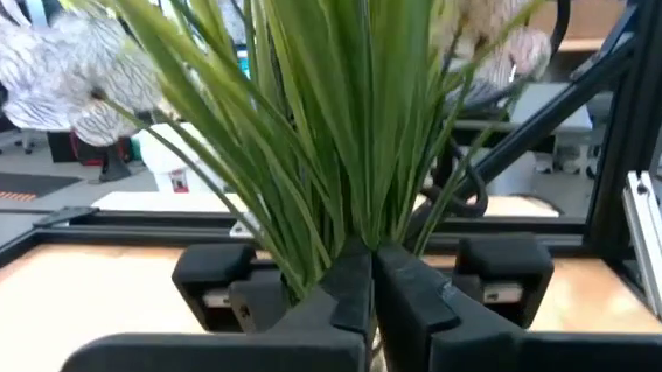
> What's the camera's distance to pixel <494, 265> (centimeters)? Digits only.
17.3
> Would pixel <398, 268> be more than 10cm from the camera in this shot? Write 1 for yes and 0 for no.
0
> Going by depth from the camera, is pixel <579, 96> the nearer one relative to pixel <517, 306>? Write 1 for yes and 0 for no.
0
> Tell me if pixel <78, 176> is beyond 770cm from the camera. Write 1 for yes and 0 for no.
0
> Say the depth of pixel <562, 257>. I need it in centimeters. Digits only.
43.4
> Give me the range from the camera to pixel <313, 350>. I need it in centimeters. Digits only.
3.4
> How far from pixel <562, 257> is pixel <313, 350> (centimeters)? Digits only.
48.7
